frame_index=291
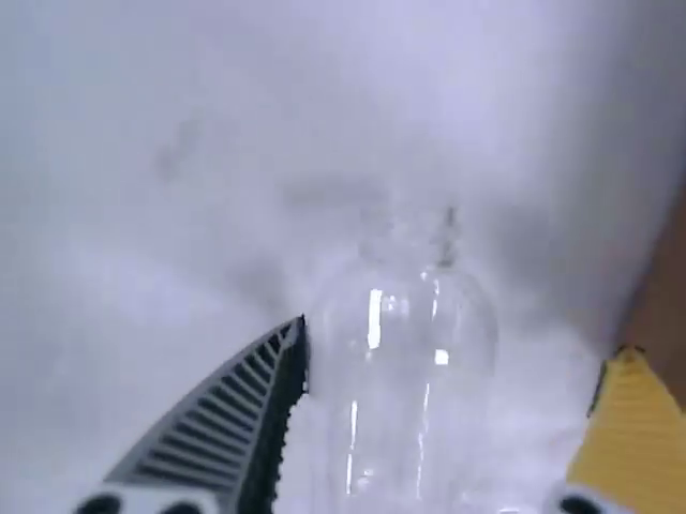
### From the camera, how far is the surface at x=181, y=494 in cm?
About 7.7 centimeters from the camera.

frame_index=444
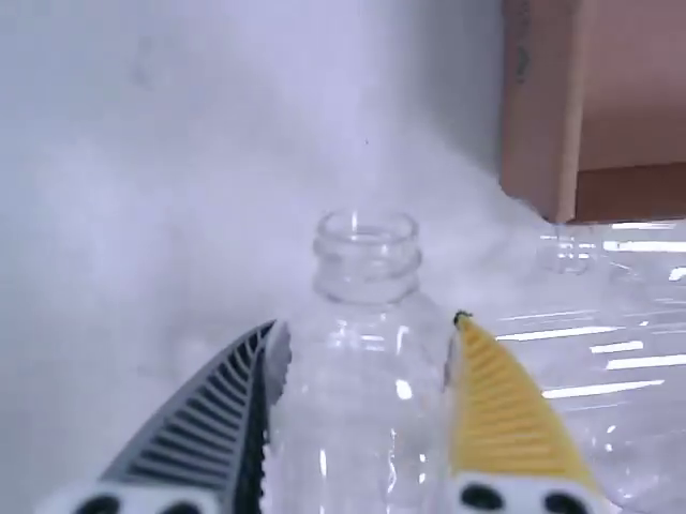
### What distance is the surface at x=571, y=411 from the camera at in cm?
The surface at x=571, y=411 sits about 21.6 centimeters away.

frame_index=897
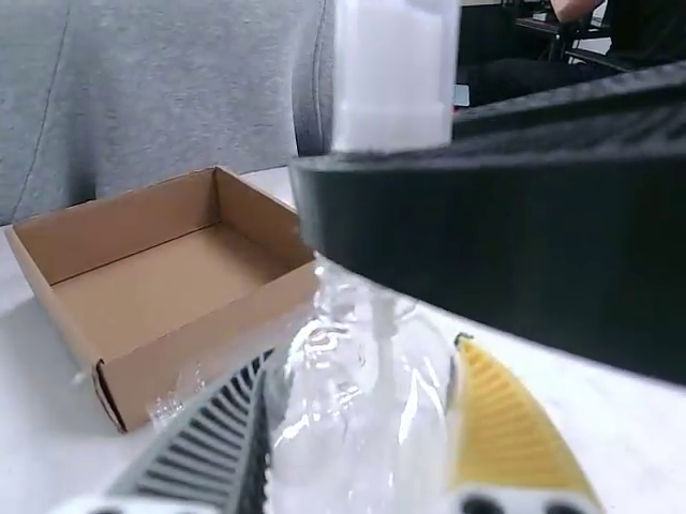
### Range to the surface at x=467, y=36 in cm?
I'd estimate 178.7 centimeters.

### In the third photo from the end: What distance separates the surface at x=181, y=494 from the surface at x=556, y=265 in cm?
Somewhere around 10.6 centimeters.

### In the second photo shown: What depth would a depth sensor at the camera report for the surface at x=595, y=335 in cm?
Close to 20.4 centimeters.

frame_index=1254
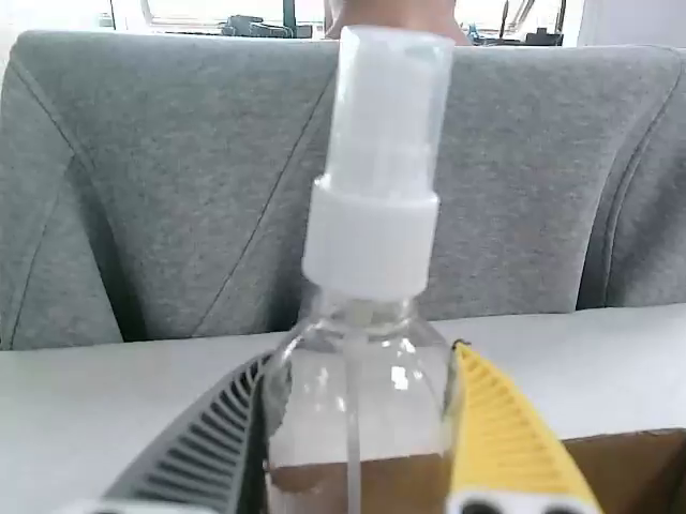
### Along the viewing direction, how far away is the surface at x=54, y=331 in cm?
About 30.0 centimeters.

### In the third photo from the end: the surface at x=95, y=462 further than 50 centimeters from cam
No.

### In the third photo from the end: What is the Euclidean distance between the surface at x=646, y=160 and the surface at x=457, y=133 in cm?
Best guess: 7.0 centimeters.

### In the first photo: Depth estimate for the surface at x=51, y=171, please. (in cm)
The camera is 12.1 centimeters from the surface at x=51, y=171.

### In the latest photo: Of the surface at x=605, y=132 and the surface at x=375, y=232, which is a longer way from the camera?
Farther: the surface at x=605, y=132

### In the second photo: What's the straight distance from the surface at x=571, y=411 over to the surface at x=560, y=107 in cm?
Straight line: 14.5 centimeters.

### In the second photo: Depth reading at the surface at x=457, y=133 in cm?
Roughly 17.8 centimeters.

